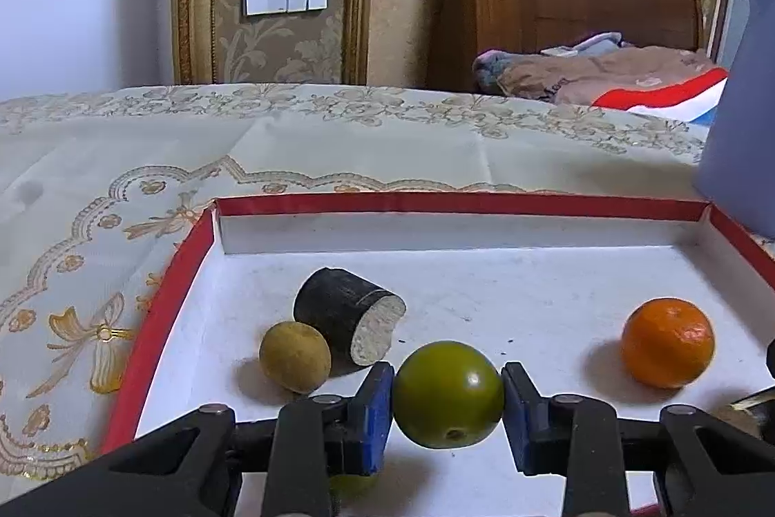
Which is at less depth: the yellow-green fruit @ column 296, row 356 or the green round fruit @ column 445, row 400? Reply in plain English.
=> Of the yellow-green fruit @ column 296, row 356 and the green round fruit @ column 445, row 400, the camera is closer to the green round fruit.
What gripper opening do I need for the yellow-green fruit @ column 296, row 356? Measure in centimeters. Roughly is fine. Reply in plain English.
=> The physical width of the yellow-green fruit @ column 296, row 356 comes out to 3 centimeters.
